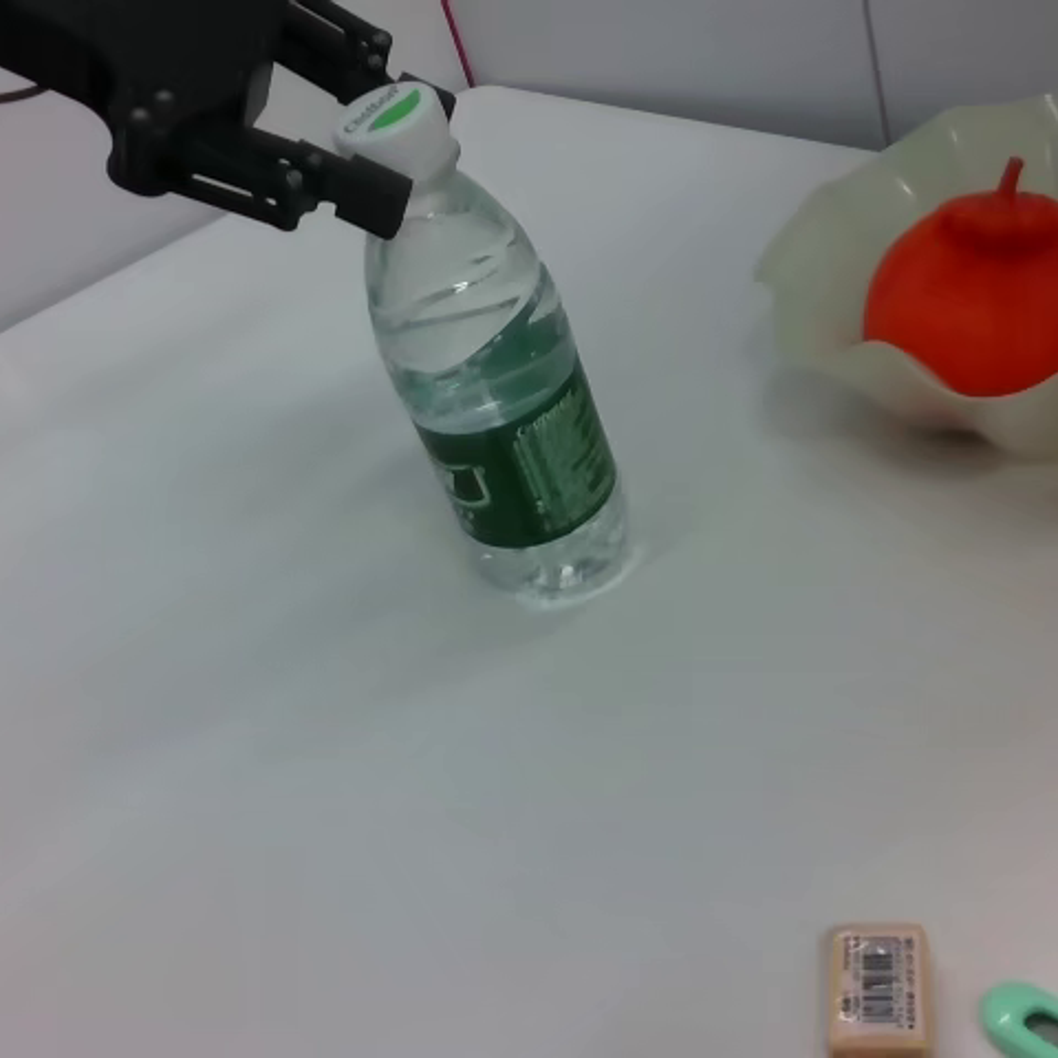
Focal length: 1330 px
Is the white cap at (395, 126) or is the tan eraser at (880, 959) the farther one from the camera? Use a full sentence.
Seen from the camera, of the white cap at (395, 126) and the tan eraser at (880, 959) the further one is the white cap.

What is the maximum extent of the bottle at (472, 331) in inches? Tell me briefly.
Tip to tip, the bottle at (472, 331) measures about 7.2 inches.

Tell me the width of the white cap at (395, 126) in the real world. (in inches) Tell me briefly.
The width of the white cap at (395, 126) is 1.1 inches.

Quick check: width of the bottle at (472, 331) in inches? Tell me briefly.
The bottle at (472, 331) is approximately 2.4 inches in width.

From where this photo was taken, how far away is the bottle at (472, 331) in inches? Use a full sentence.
From where the picture was taken, the bottle at (472, 331) is about 16.4 inches away.

